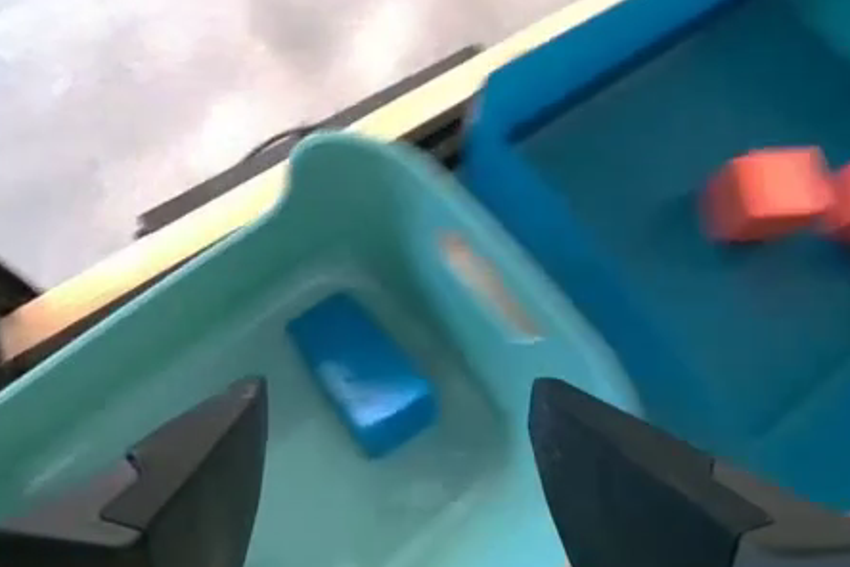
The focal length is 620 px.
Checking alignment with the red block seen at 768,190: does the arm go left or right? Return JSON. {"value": "right"}
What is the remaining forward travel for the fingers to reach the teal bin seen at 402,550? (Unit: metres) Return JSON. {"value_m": 0.089}
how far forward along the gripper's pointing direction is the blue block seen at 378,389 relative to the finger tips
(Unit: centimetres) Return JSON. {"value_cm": 10.9}
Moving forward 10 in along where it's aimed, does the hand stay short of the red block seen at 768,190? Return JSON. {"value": false}
